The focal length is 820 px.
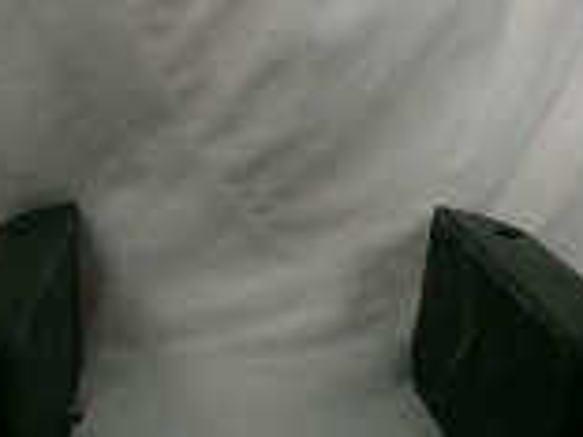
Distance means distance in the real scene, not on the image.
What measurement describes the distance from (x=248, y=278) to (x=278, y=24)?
0.133 feet

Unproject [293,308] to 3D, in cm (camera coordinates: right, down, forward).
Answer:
(0.0, 1.4, 12.4)

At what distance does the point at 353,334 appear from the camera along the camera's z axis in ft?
0.408

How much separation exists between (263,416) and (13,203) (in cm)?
4.9

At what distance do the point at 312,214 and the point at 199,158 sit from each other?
0.020 m

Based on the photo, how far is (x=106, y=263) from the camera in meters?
0.122

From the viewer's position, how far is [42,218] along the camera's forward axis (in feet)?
0.351

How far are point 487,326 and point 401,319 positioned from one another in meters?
0.037

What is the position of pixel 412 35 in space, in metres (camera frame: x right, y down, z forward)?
(0.019, -0.030, 0.137)

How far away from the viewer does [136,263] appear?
0.403ft

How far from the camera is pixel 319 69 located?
130 millimetres

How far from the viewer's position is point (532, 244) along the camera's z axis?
9.7 centimetres

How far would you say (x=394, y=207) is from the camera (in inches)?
5.19

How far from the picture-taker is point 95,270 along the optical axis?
12.1cm

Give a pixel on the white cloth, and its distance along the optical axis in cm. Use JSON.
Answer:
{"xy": [502, 16], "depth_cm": 14.5}
